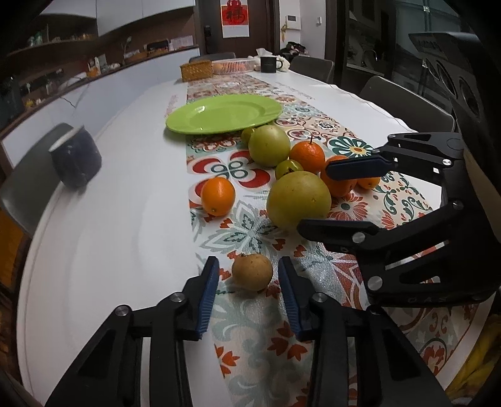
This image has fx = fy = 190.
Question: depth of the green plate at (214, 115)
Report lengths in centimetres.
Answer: 33.5 cm

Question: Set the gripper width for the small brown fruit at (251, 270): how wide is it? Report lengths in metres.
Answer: 0.026 m

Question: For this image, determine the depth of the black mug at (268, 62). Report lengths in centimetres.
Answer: 75.1 cm

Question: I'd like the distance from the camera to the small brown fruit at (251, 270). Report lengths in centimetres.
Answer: 11.1 cm

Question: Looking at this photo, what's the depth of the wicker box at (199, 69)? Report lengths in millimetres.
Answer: 722 mm

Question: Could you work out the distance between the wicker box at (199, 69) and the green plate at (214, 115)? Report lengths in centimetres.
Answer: 65.9 cm

